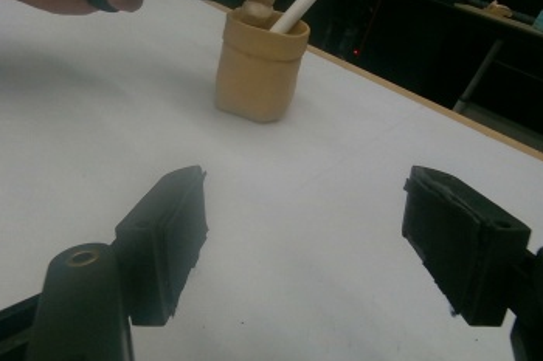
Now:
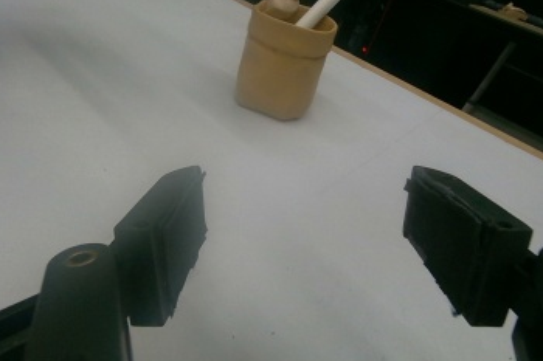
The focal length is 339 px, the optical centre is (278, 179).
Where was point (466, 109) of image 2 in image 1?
[458, 106]
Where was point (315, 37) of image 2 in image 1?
[288, 42]
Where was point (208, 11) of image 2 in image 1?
[192, 20]
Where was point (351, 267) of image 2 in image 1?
[324, 260]
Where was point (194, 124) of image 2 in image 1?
[173, 130]
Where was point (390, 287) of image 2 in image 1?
[362, 278]
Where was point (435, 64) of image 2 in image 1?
[425, 63]
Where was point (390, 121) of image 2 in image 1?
[370, 120]
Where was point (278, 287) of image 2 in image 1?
[250, 281]
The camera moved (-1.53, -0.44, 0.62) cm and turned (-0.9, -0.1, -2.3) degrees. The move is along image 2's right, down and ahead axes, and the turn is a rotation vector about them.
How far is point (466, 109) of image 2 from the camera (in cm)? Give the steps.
Same point in image 1: (458, 106)
Lens distortion: small
With the camera's turn undone = (458, 106) rotated by (0.9, 0.1, 2.3) degrees = (462, 108)
Parallax in x = 462 - 466 = -4 px, too small to triangulate
Depth by eye ≈ 153.9 cm
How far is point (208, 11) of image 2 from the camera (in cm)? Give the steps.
Same point in image 1: (192, 20)
Lens distortion: small
With the camera's turn undone = (192, 20) rotated by (0.9, 0.1, 2.3) degrees = (199, 10)
Parallax in x = 199 - 208 = -9 px, too small to triangulate
Depth by eye ≈ 47.6 cm
